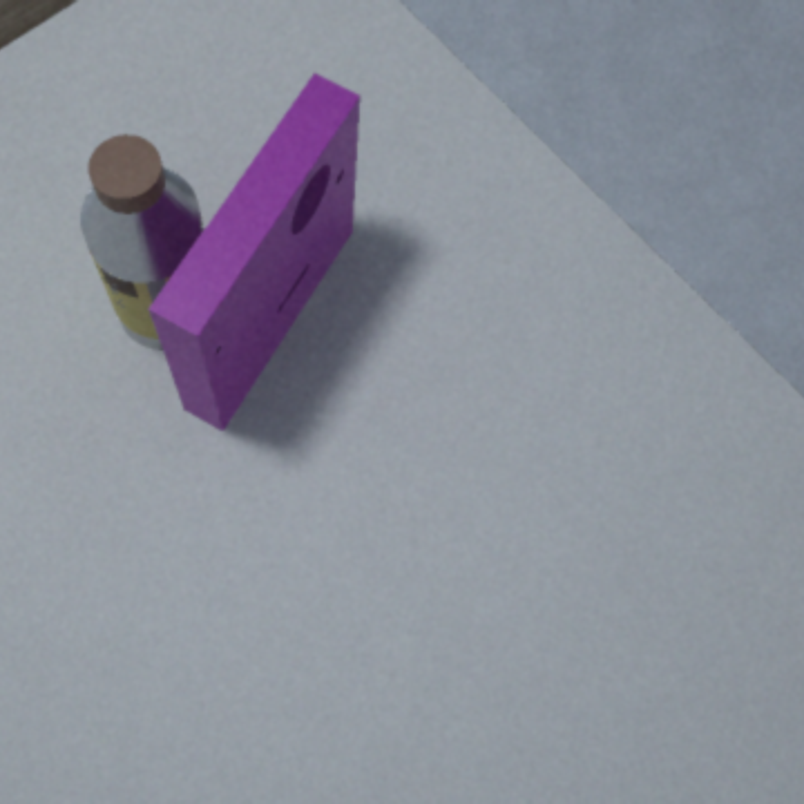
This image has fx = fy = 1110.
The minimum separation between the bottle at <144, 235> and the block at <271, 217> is 13mm.
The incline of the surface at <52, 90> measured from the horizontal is 0 degrees.
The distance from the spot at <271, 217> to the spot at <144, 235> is 57mm.
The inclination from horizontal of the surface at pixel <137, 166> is 0 degrees.
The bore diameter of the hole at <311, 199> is 34mm.
